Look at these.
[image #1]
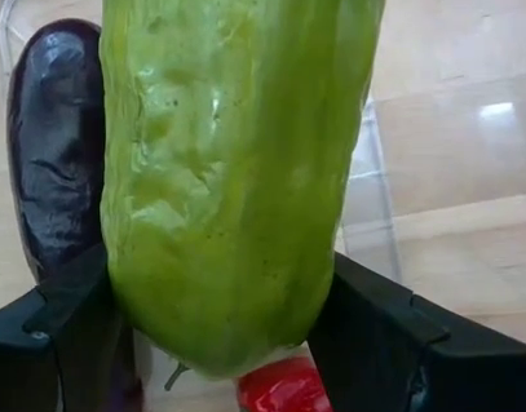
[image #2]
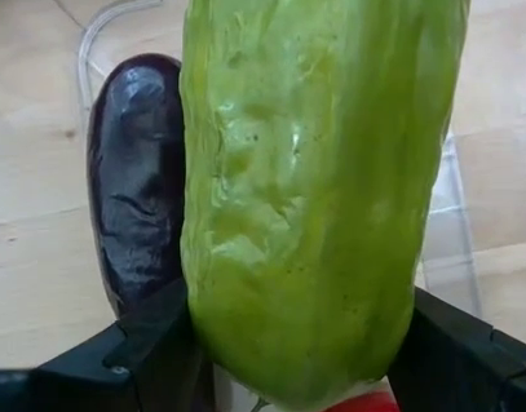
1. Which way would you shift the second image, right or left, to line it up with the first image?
Left
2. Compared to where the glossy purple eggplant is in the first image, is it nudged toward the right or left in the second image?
Right
